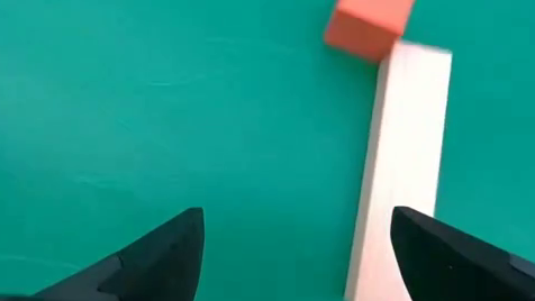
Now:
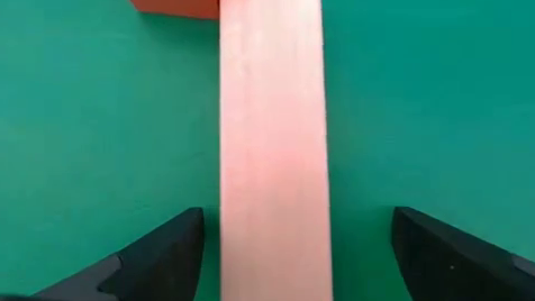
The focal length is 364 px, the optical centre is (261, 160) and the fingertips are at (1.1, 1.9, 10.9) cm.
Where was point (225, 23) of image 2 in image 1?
[391, 74]
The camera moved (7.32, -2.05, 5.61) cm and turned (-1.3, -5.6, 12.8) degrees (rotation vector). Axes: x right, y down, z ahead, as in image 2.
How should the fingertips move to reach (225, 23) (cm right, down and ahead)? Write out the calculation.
Match in image 1: (391, 74)
Lens distortion: small
Corrected for the turn = (391, 74) rotated by (1.3, 5.6, -12.8) degrees = (409, 30)
Disparity in x = 409 - 225 = 184 px
Pixels from centre = 409 - 261 = 148 px
Depth = (focal length * move right - pixels from centre * move ahead) / disparity = (364 * 7.32 - 148 * 5.61) / 184 = (2664.48 - 830.28) / 184 = 1834.2 / 184 = 10.0 cm
Right of the camera = (x - centre x) * depth / focal length = (225 - 261) * 10.0 / 364 = -1.0 cm
Down from the camera = (y - centre y) * depth / focal length = (23 - 160) * 10.0 / 364 = -3.8 cm
Offset = (right, down, depth) - fingertips = (-1.0, -3.8, 10.0) - (1.1, 1.9, 10.9) = (-2.1, -5.7, -0.9) cm
Is that point where the fingertips would close? no
